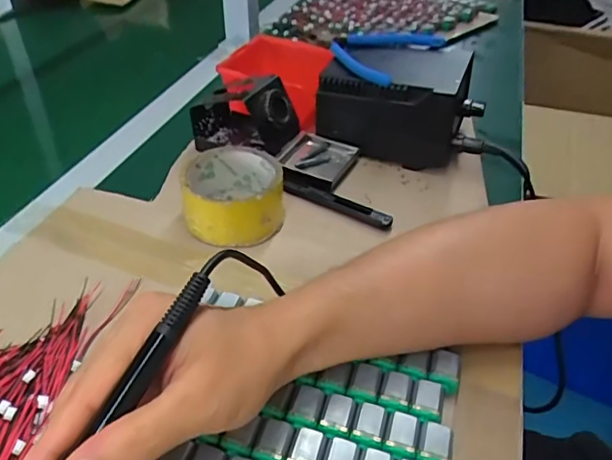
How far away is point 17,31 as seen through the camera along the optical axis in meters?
0.87

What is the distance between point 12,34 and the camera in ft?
2.89

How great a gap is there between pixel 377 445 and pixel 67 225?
0.31 metres

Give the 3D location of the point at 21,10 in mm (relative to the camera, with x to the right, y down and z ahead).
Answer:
(-465, -359, 847)

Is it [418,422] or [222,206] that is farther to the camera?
[222,206]

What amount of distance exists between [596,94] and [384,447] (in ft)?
3.82

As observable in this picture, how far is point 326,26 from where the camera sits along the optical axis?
0.76 meters

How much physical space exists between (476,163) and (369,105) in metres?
0.12

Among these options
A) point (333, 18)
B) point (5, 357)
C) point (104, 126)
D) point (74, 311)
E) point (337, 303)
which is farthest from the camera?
point (104, 126)

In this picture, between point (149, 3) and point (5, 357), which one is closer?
point (5, 357)

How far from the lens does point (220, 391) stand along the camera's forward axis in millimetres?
237

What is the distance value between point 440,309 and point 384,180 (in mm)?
221

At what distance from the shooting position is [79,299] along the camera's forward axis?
1.233 feet

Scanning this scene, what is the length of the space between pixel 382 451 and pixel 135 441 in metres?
0.14

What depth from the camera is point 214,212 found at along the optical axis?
405 millimetres

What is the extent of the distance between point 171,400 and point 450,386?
18.3 cm

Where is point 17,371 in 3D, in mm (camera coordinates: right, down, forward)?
(-183, 89, 328)

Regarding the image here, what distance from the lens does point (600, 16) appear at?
48.40 inches

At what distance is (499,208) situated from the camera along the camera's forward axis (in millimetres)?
357

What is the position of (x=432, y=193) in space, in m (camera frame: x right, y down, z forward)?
(0.126, -0.037, 0.517)

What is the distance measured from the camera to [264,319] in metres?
0.28

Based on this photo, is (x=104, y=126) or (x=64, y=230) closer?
(x=64, y=230)

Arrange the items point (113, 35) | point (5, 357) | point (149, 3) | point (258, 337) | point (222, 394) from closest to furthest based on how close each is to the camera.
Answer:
point (222, 394), point (258, 337), point (5, 357), point (113, 35), point (149, 3)
